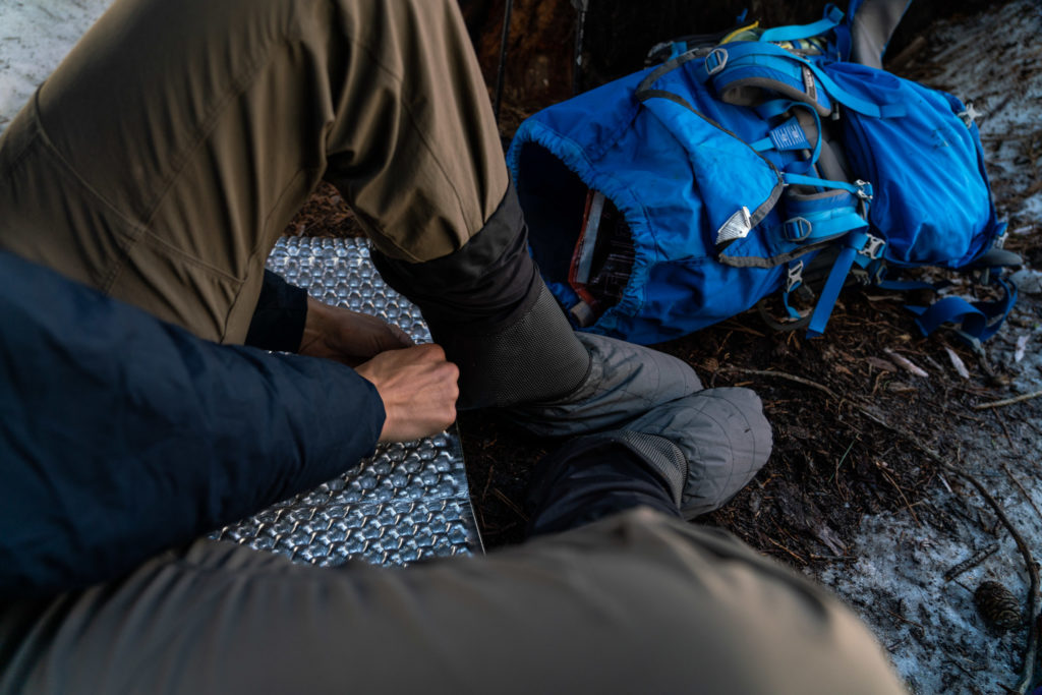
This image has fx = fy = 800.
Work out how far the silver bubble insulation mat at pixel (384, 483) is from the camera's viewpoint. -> It's 856 mm away.
